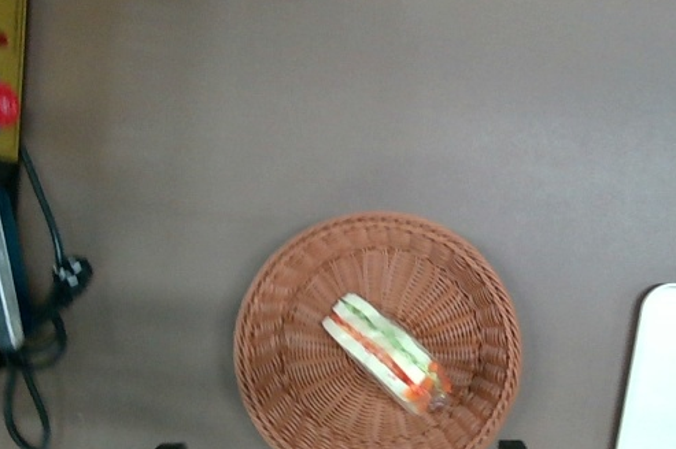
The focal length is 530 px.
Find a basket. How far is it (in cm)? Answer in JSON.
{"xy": [303, 396], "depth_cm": 58.8}
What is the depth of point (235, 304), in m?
0.593
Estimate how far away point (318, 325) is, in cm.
58.4
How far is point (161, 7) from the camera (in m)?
0.564
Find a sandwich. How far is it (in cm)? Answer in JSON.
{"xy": [384, 353], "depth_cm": 50.2}
